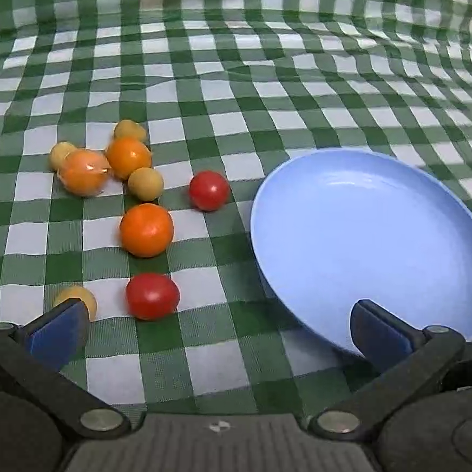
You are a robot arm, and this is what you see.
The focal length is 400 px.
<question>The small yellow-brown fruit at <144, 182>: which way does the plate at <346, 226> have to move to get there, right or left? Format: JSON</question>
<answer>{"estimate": "left"}</answer>
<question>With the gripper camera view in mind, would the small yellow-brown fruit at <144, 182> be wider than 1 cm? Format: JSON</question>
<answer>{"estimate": true}</answer>
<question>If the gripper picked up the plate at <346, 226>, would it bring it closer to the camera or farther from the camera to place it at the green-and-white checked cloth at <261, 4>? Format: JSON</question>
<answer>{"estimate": "farther"}</answer>
